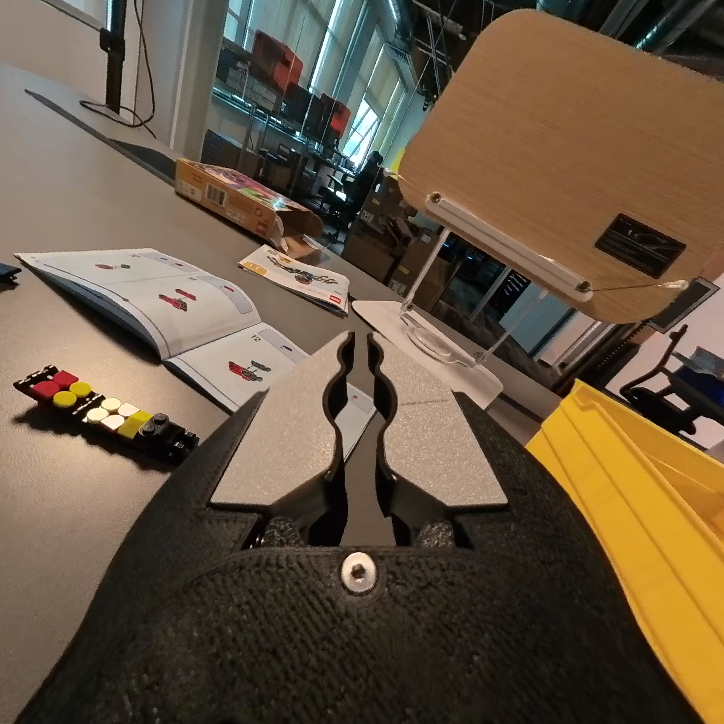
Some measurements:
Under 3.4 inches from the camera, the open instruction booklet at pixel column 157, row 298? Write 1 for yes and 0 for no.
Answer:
0
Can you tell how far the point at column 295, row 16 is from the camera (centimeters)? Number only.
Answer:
371.7
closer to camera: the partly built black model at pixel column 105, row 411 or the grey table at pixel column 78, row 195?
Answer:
partly built black model
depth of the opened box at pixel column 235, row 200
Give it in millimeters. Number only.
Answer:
432
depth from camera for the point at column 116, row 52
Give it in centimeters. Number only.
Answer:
62.1
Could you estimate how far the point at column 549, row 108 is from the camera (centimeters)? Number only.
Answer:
33.6
